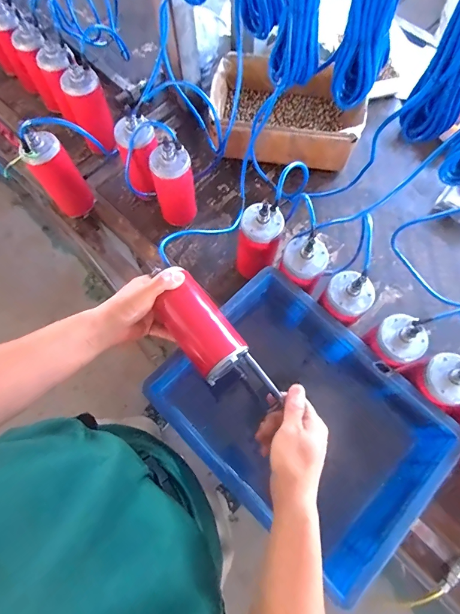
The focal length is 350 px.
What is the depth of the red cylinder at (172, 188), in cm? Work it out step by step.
Edge pixels: (164, 139), (185, 227)
Real span ≈ 17.9 cm
Span in the image = sqrt((185 - 164)^2 + (227 - 139)^2) = 90 px
Depth = focal length * real span / span in the image = 350 * 17.9 / 90 = 69.6 cm
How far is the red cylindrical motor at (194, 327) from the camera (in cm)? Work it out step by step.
Edge pixels: (165, 291), (229, 370)
Real span ≈ 15.1 cm
Span in the image = sqrt((229 - 165)^2 + (370 - 291)^2) = 102 px
Depth = focal length * real span / span in the image = 350 * 15.1 / 102 = 51.8 cm
